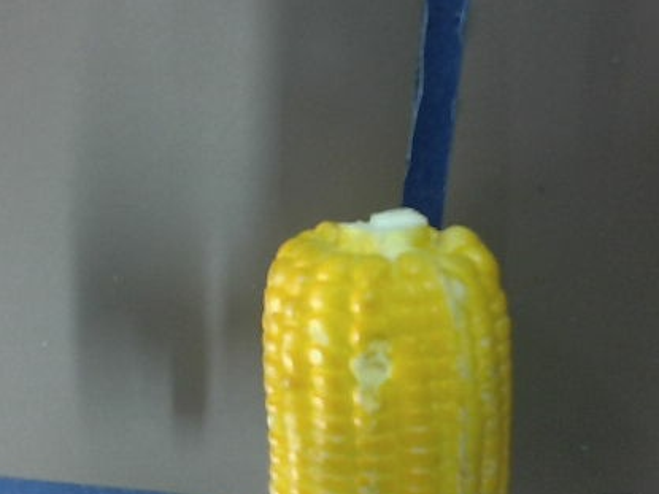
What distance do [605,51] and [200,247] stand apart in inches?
4.16

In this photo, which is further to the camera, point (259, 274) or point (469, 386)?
point (259, 274)

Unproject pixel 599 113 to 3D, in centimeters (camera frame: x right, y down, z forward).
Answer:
(6.3, -3.1, 17.4)

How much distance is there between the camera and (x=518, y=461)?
0.623 feet

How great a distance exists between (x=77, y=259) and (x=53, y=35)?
5.4cm

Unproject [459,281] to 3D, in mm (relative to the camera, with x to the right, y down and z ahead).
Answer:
(24, 7, 138)

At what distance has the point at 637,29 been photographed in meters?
0.17

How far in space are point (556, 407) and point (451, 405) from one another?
61mm

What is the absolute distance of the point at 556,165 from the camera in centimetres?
17.6

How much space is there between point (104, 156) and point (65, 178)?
1.1 cm

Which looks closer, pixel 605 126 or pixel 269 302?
pixel 269 302

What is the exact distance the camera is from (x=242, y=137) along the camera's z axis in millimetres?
176

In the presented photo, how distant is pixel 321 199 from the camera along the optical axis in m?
0.18

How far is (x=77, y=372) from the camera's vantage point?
0.616 ft

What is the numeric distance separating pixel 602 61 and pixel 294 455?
11.2cm

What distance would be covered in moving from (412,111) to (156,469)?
0.370ft

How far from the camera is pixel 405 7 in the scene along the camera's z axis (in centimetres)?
17.0

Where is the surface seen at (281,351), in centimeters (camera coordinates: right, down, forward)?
(-0.9, 2.0, 14.3)

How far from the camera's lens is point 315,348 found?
0.450ft

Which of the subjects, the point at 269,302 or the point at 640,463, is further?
the point at 640,463

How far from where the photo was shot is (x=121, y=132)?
176mm
